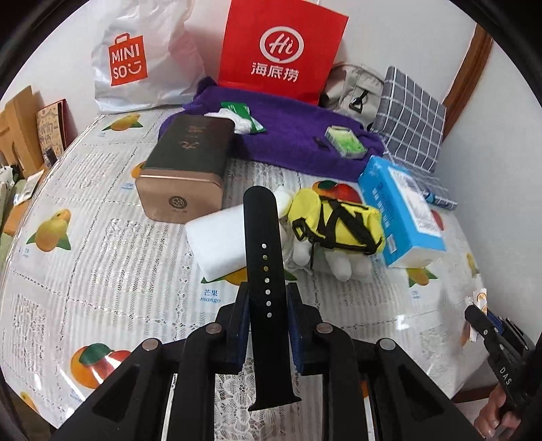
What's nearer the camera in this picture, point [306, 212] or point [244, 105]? point [306, 212]
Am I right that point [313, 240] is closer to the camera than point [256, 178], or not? yes
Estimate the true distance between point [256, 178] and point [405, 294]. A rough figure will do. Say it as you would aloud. twenty-four centimetres
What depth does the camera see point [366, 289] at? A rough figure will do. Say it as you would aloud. twenty-one centimetres
